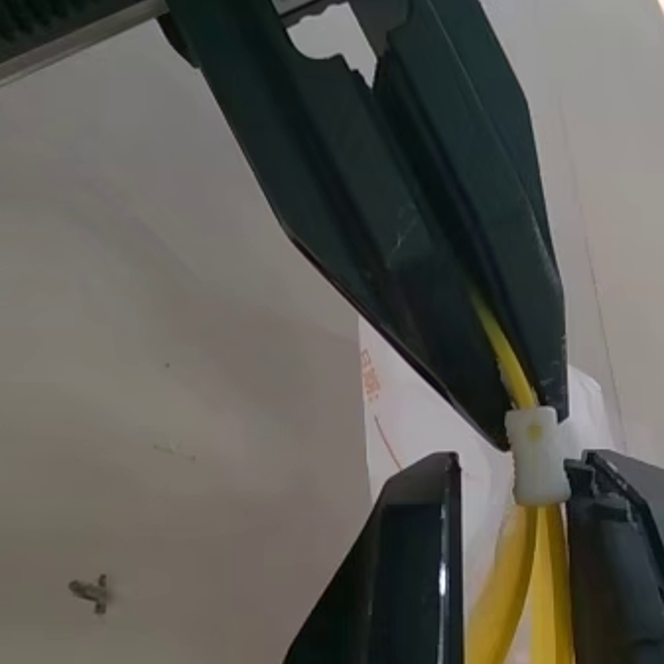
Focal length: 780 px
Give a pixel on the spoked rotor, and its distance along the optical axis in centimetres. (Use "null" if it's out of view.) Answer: null
real length of the white slider? (in centimetres)
(Use "null" if it's out of view.) Answer: 1.1 centimeters
